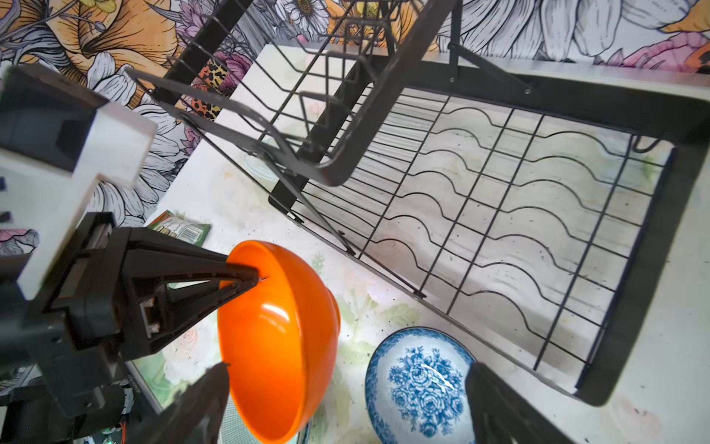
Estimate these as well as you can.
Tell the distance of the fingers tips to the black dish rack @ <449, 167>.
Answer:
31.8 centimetres.
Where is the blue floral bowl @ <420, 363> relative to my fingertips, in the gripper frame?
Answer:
8.8 centimetres right, 16.9 centimetres down and 13.5 centimetres forward.
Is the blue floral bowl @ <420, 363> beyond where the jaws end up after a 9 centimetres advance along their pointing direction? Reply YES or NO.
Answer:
YES.
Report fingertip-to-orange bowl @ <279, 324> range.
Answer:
11.6 centimetres.
